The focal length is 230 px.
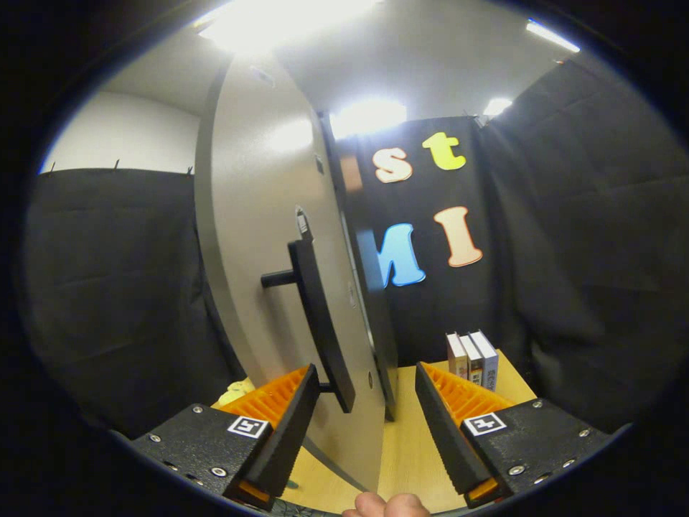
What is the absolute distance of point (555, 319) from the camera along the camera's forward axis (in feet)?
2.168

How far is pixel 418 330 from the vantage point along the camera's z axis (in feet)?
3.249

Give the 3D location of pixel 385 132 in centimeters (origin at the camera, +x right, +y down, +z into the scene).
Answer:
(19.3, -77.3, 107.4)

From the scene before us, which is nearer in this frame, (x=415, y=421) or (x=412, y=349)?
(x=415, y=421)

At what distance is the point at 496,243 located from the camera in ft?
3.112

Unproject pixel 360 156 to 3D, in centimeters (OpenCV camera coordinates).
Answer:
(6.8, -59.5, 108.8)

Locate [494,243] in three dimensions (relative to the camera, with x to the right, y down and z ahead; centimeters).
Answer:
(70.1, -8.8, 95.0)

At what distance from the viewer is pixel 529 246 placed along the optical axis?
0.812 metres

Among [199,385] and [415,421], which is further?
[199,385]

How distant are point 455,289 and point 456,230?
0.311m

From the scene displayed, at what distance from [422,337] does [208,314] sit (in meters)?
1.125

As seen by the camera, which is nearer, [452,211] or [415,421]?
[415,421]

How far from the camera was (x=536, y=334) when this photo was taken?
768mm

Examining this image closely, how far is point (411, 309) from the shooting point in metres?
1.003

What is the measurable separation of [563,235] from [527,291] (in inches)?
14.05

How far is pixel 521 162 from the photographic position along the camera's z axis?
0.755 metres

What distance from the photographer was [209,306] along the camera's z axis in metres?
1.113

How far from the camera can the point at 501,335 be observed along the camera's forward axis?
912mm

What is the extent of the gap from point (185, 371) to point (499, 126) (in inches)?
83.44

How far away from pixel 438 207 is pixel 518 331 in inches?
32.45

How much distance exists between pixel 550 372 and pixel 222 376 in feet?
5.508
